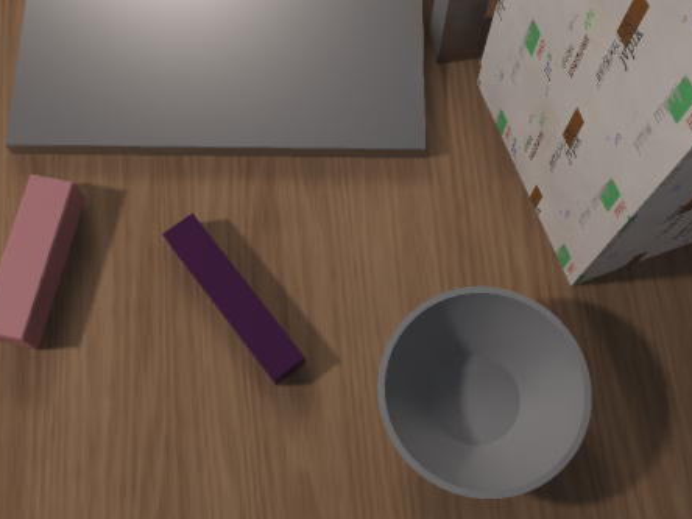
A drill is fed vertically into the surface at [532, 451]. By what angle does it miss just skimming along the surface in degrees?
39°
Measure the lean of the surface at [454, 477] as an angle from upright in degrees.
34°
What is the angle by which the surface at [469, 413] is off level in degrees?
0°
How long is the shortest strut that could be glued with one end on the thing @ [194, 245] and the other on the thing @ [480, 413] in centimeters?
3.9 centimetres
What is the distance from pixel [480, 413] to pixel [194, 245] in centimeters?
15.5 centimetres
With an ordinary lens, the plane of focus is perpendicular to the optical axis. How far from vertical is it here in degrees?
72°
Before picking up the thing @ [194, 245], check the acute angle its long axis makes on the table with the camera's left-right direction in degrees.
52°
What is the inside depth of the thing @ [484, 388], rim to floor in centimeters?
2.9 centimetres
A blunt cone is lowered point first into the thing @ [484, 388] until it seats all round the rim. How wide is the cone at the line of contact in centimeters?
8.6 centimetres
